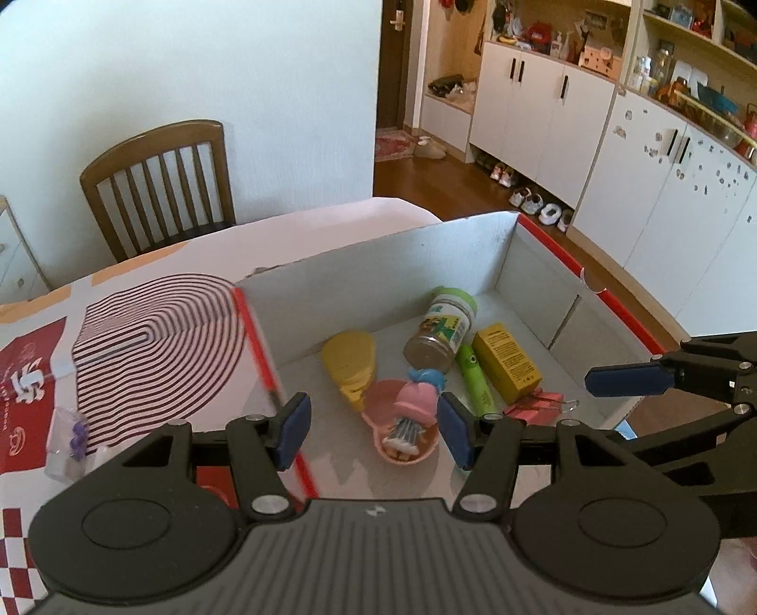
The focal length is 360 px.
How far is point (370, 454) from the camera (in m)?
0.272
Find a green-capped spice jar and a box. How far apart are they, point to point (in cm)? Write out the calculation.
Green-capped spice jar: at (432, 349), depth ≈ 29.8 cm
Box: at (514, 374), depth ≈ 29.2 cm
Gap across the image ≈ 7.7 cm
Depth gap = 29.8 - 29.2 = 0.6 cm
Distance = sqrt(gap across the image^2 + depth gap^2) = sqrt(7.7^2 + 0.6^2) = 7.7 cm
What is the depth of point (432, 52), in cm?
226.8
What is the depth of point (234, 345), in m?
0.335
